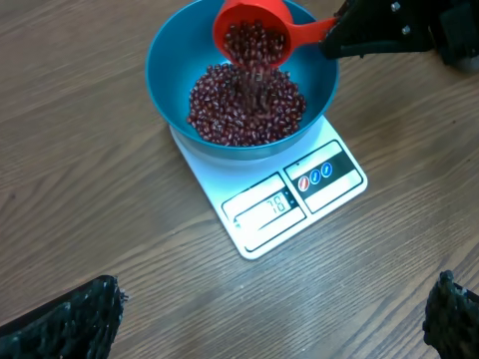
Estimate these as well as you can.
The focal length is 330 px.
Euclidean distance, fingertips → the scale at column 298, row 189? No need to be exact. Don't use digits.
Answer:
two hundred thirty-eight millimetres
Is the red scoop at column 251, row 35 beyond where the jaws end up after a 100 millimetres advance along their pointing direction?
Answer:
yes
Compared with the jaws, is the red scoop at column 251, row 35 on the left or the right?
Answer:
left
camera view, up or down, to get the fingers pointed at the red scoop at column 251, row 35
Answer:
up
